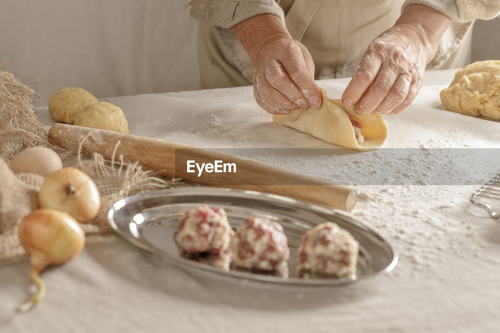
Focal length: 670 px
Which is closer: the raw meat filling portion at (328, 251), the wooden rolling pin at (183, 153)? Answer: The nearer one is the raw meat filling portion.
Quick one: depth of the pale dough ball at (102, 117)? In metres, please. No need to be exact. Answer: Around 1.00 metres.
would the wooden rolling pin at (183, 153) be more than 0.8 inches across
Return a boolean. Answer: true
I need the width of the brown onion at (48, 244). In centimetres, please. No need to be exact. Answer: I'd say 6 centimetres.
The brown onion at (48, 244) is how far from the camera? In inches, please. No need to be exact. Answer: Roughly 25 inches from the viewpoint.
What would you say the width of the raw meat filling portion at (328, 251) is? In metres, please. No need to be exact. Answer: I'd put it at 0.06 metres.
